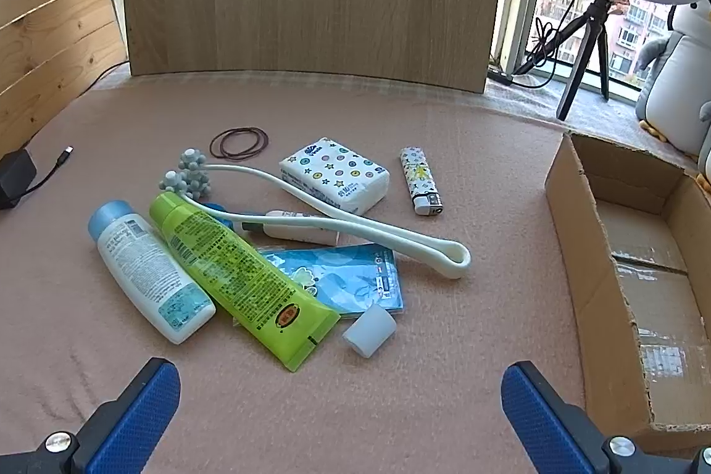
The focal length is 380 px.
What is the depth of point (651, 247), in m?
0.273
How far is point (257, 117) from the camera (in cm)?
40.4
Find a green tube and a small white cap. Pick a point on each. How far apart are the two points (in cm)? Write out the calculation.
Green tube: at (239, 274), depth ~ 24.0 cm
Small white cap: at (368, 330), depth ~ 22.2 cm
Gap across the image ~ 8.8 cm
Depth gap = 24.0 - 22.2 = 1.8 cm
Straight-line distance = sqrt(gap across the image**2 + depth gap**2) = sqrt(8.8**2 + 1.8**2) = 9.0 cm
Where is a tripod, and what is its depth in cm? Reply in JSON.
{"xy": [598, 13], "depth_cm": 35.8}
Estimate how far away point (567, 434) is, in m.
0.067
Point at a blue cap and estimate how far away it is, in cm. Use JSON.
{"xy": [111, 216], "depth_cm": 26.1}
